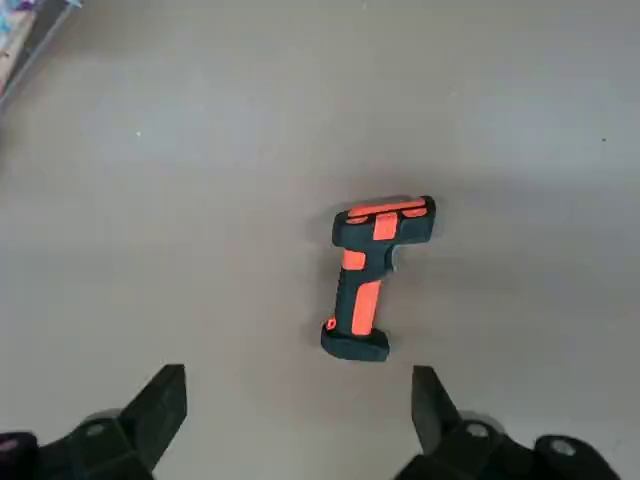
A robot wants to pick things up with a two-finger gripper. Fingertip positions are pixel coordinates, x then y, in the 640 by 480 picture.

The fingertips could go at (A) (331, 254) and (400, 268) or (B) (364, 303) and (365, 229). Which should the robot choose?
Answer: A

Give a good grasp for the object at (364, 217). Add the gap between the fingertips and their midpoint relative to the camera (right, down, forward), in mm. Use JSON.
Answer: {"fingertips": [[326, 265], [403, 269]], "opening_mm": 85, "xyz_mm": [48, 25, 432]}

